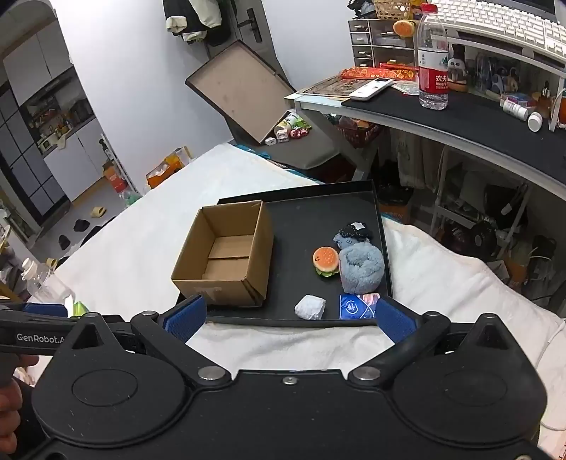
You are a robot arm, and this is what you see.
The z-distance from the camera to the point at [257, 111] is 995 millimeters.
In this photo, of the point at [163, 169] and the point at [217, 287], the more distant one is the point at [163, 169].
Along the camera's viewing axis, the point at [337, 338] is 393 millimeters out.
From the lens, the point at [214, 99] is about 887 millimeters away.
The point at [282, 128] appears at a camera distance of 1000 millimeters.
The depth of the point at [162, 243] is 673 millimeters.
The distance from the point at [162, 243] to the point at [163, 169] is 1078 millimeters.
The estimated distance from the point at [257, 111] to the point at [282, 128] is 128 millimeters.
